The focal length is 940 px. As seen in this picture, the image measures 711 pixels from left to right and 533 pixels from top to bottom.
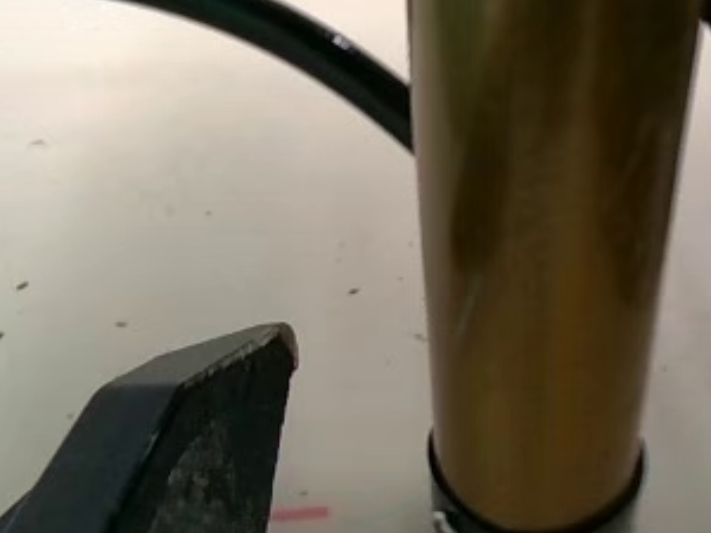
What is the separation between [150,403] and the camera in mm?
77

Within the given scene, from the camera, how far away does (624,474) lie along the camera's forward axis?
0.377 ft

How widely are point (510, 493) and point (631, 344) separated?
25 millimetres

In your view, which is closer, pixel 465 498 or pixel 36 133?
pixel 465 498

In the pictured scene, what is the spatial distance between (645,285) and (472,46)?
0.034m

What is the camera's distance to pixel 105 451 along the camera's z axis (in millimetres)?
73

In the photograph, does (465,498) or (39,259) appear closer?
(465,498)

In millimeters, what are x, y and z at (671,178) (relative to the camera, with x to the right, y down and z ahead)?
(31, -9, 88)

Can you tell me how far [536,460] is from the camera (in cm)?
10.8

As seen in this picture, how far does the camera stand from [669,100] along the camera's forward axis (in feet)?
0.266

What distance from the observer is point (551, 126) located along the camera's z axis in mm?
81

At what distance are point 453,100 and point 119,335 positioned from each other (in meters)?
0.144

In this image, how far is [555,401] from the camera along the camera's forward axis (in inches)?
4.05

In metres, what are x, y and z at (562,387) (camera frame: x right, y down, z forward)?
(0.023, 0.013, 0.101)

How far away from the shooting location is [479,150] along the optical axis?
0.085 meters

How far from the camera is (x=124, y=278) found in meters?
0.228

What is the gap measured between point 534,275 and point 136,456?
40 millimetres

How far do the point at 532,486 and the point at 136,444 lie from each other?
5.5 centimetres

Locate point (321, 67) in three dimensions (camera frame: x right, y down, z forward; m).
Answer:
(-0.005, -0.029, 0.139)

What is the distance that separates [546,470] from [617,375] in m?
0.015
